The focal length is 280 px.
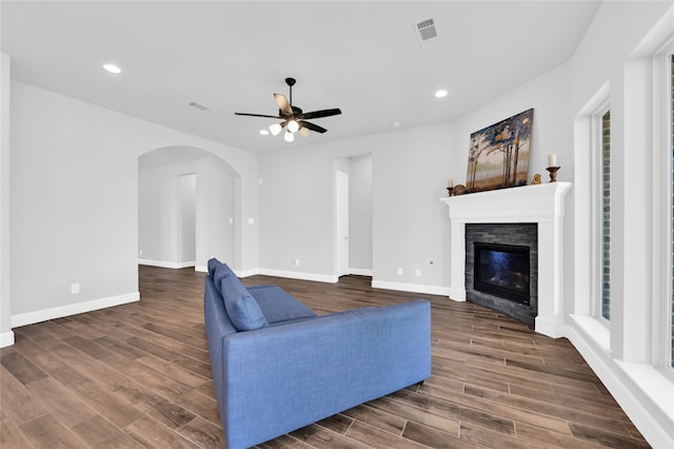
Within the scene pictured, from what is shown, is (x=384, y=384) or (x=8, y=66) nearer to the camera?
(x=384, y=384)

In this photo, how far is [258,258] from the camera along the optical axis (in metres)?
6.83

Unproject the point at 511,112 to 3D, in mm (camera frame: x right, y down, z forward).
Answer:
(2245, -1444, 3605)

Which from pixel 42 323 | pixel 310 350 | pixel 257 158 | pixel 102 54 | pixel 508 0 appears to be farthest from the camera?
pixel 257 158

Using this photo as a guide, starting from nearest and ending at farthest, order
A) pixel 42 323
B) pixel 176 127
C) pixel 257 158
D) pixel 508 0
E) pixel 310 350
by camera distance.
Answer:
pixel 310 350, pixel 508 0, pixel 42 323, pixel 176 127, pixel 257 158

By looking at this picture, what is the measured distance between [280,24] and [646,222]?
3048mm

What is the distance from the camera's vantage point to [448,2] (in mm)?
2156

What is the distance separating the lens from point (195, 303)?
14.1ft

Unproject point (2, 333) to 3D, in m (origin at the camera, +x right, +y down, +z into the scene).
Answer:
(-3.33, 1.09, 2.79)

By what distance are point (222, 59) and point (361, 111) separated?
2.05 m

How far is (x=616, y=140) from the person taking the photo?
198cm

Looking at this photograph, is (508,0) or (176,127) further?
(176,127)

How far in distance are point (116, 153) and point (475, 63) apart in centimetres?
501

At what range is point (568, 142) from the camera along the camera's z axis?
2924 mm

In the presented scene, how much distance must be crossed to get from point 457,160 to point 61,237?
577cm

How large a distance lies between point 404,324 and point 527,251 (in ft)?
8.18

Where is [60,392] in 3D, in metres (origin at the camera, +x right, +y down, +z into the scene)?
(-1.99, 1.21, 2.02)

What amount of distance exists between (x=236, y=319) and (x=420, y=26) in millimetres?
2726

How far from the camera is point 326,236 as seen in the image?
19.3 ft

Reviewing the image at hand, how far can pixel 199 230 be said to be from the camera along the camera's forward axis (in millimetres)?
7312

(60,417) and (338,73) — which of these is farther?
(338,73)

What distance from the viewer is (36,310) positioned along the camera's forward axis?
346 centimetres

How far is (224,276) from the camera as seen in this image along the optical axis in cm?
226
